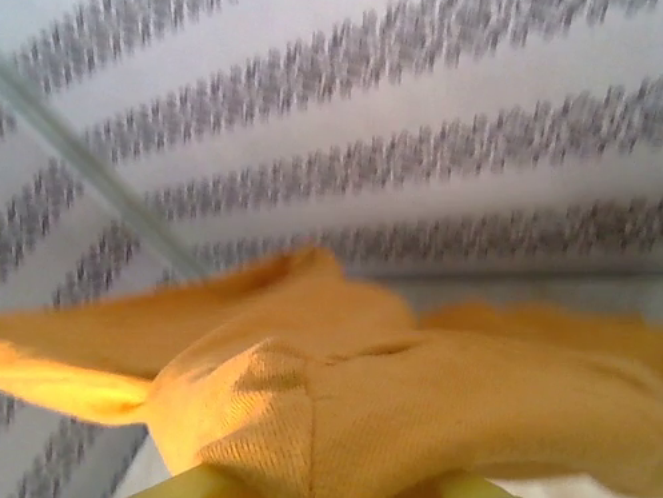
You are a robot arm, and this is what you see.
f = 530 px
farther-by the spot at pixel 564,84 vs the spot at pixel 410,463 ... 39.0 cm
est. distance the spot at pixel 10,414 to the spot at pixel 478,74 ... 74.7 cm
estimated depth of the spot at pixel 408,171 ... 61.1 cm
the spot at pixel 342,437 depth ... 8.1 cm
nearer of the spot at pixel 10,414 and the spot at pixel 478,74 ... the spot at pixel 478,74
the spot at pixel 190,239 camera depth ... 92.3 cm
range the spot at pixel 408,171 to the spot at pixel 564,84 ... 19.4 cm
